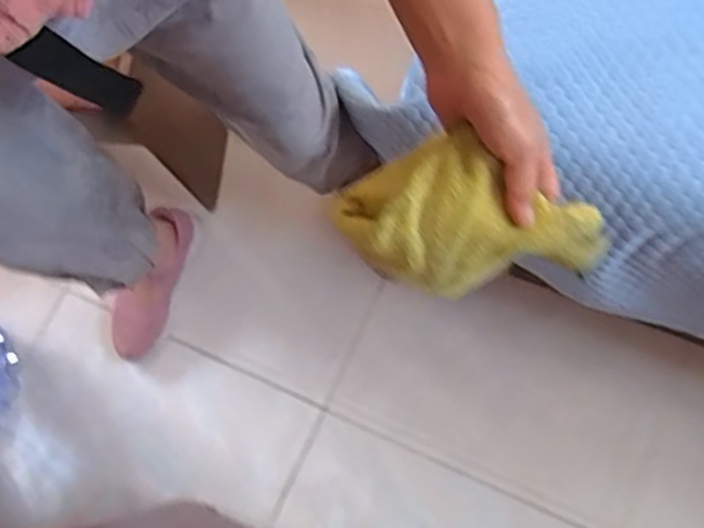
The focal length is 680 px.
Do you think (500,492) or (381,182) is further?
(500,492)

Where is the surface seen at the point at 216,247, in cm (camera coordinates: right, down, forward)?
(-24.5, -3.0, 125.4)

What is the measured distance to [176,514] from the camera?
1.133m

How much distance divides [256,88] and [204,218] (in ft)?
1.981

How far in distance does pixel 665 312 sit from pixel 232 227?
29.64 inches

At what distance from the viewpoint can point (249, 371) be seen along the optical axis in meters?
1.204

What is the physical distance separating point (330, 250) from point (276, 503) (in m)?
0.439

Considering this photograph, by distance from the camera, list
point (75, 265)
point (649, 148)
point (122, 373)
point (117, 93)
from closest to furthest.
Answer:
point (117, 93), point (649, 148), point (75, 265), point (122, 373)

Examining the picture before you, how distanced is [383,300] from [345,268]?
0.089 meters

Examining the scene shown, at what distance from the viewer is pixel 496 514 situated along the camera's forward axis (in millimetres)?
1096

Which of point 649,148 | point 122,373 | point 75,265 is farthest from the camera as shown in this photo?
point 122,373

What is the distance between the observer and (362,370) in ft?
3.853

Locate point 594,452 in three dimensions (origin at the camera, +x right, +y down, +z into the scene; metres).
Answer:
(0.416, 0.323, 1.135)

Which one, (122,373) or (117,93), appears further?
(122,373)

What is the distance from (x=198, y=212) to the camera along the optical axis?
127.0cm

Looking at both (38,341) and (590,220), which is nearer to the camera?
(590,220)

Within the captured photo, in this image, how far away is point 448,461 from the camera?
1130 mm

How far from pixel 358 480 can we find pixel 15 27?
901 mm

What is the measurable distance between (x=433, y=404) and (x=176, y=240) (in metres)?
0.527

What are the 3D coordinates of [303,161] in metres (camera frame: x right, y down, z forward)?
(-0.057, -0.121, 0.809)

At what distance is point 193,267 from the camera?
124.9 centimetres

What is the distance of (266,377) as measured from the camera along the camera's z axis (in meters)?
1.198

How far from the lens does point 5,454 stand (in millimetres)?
1210
